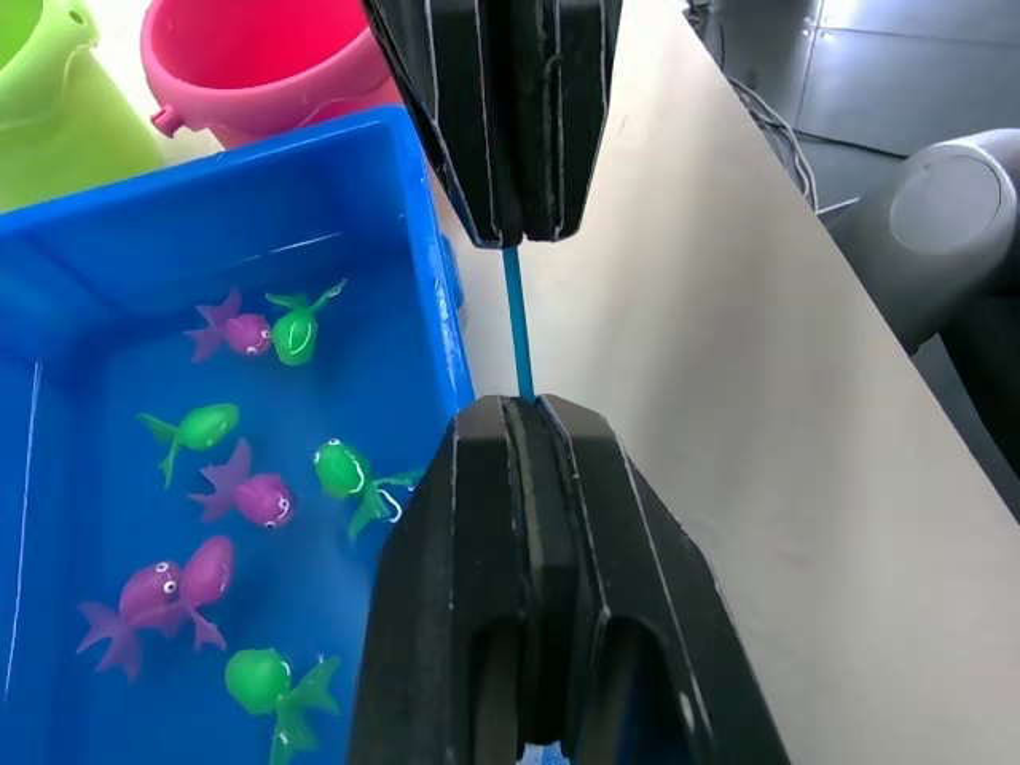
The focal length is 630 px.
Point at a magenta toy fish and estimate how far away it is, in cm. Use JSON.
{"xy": [263, 498], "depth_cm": 21.1}
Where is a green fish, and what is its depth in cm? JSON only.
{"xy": [257, 676], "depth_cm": 17.7}
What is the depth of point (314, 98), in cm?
21.8
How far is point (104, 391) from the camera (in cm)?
24.9
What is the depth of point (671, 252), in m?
0.256
